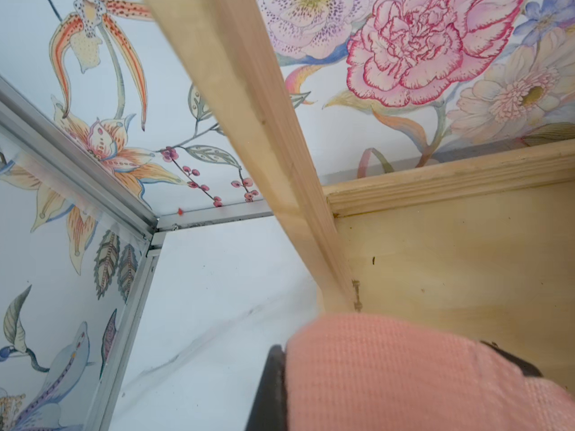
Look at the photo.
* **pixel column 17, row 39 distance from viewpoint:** 28.3 cm
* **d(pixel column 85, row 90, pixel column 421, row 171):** 38.0 cm
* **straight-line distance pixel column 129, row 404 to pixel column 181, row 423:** 7.2 cm
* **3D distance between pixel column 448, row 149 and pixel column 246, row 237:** 28.3 cm
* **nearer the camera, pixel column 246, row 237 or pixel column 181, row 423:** pixel column 181, row 423
